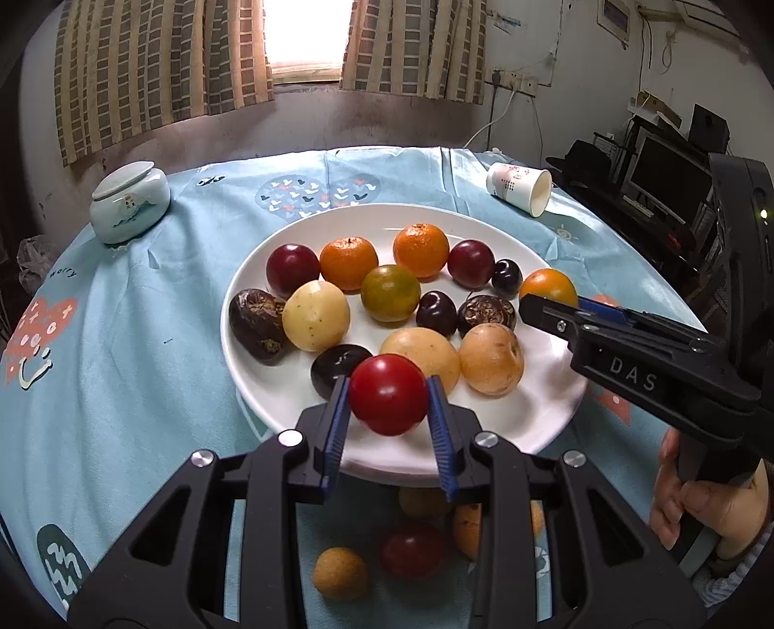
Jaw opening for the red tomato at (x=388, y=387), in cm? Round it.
3 centimetres
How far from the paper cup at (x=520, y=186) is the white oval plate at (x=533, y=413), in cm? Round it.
32 centimetres
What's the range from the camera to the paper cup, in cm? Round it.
35 centimetres
